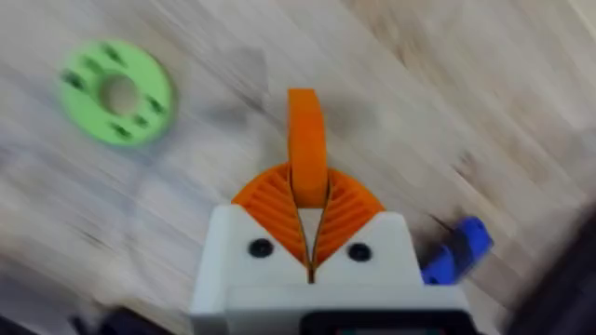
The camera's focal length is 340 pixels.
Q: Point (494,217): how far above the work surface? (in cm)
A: 0.0 centimetres
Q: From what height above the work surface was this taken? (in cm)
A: 35.3 centimetres
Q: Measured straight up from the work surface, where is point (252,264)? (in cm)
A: 25.2 centimetres
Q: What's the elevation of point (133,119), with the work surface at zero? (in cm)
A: 2.0 centimetres
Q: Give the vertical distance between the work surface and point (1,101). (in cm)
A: 0.0 centimetres
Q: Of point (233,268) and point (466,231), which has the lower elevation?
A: point (466,231)
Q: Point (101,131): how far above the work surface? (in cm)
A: 2.0 centimetres
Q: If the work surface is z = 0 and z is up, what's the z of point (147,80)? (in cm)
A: 2.1 centimetres
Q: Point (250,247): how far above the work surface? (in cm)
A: 24.5 centimetres
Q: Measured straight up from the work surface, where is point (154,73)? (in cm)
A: 2.1 centimetres
